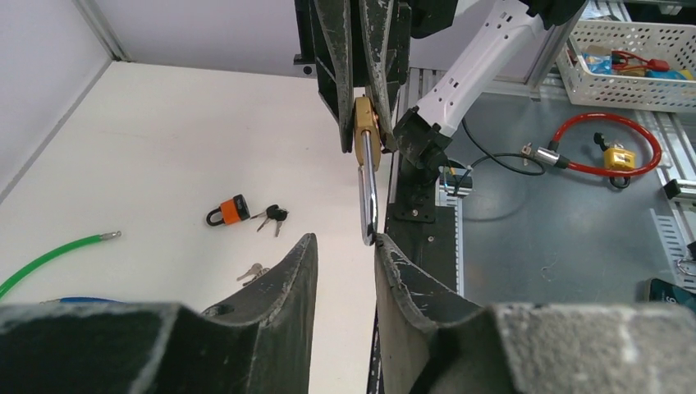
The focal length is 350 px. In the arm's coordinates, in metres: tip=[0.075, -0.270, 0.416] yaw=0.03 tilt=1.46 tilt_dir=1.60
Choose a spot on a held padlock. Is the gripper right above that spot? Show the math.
Held padlock: at (366, 123)
Where the gripper would land: (349, 370)
Gap right in the picture ≈ 0.010 m
Gap up in the picture ≈ 0.058 m
Picture right, in the arm's axes = (cos(yaw), sin(yaw)) = (cos(0.03), sin(0.03)) = (1.000, 0.030)
Picture up, in the arm's axes = (-sin(yaw), cos(yaw)) = (-0.030, 1.000)
Move = gap right * picture right + gap up * picture up = 0.010 * (1.000, 0.030) + 0.058 * (-0.030, 1.000) = (0.008, 0.058) m
New position = tip + move = (0.075, -0.270) + (0.008, 0.058) = (0.083, -0.212) m
Distance to move = sqrt(0.008^2 + 0.058^2) = 0.059 m
Lined up (within 0.02 m)? 0.059 >= 0.02, so no
